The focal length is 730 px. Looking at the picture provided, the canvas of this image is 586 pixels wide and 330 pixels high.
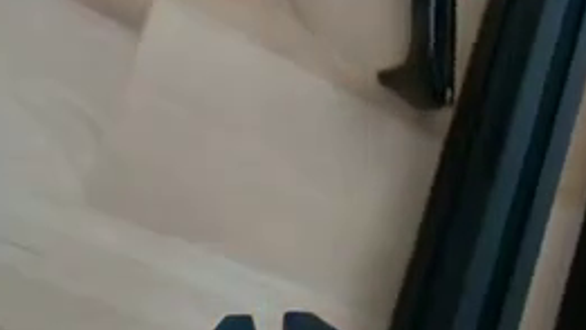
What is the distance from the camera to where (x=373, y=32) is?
184mm

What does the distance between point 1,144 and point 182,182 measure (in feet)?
0.13

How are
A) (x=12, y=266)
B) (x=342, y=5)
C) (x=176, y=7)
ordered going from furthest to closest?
1. (x=342, y=5)
2. (x=176, y=7)
3. (x=12, y=266)

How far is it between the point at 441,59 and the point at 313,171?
43 mm

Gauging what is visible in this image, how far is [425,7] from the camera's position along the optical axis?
184 millimetres

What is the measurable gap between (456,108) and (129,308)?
98 mm

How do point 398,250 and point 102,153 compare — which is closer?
point 102,153

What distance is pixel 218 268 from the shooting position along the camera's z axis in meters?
0.16

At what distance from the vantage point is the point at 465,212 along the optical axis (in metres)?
0.18

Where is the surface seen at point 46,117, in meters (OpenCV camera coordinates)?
(-0.048, -0.009, 0.141)

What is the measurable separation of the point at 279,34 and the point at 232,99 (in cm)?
2.0

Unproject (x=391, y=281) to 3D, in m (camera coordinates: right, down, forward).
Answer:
(0.024, 0.029, 0.183)

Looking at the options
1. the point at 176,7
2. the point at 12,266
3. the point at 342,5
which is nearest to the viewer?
the point at 12,266

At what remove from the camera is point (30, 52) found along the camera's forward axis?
0.460ft

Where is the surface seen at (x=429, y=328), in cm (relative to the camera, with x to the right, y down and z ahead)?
(3.2, 3.9, 17.4)

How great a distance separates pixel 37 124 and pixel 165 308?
46 mm

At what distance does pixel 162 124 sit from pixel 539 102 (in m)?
0.09

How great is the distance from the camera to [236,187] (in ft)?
0.53

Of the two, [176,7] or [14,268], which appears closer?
[14,268]

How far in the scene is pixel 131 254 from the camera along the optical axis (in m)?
0.15

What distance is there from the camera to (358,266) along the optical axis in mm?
178

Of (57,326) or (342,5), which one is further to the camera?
(342,5)

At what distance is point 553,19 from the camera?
0.19m
